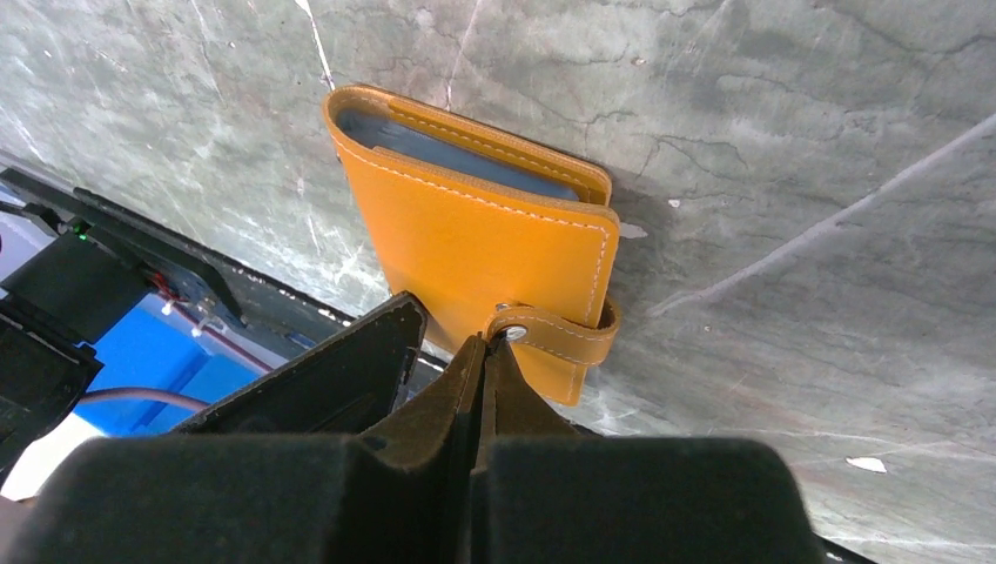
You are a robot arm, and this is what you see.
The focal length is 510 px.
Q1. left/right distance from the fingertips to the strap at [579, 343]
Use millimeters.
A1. Maybe 24 mm right.

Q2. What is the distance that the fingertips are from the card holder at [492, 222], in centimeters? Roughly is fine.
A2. Looks like 5 cm.

